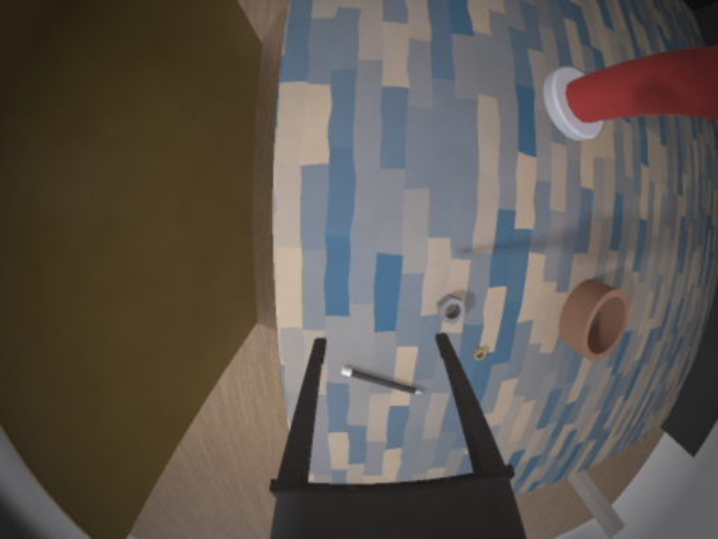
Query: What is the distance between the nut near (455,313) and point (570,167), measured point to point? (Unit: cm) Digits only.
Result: 22.1
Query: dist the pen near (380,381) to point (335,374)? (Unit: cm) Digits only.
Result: 5.0
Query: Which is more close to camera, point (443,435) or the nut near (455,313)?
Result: nut near (455,313)
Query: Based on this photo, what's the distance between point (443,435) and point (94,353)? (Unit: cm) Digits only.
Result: 54.3
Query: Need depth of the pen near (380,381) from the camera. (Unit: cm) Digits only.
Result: 30.0
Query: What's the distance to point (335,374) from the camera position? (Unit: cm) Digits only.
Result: 30.3
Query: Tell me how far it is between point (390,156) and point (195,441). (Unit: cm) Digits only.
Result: 203.8
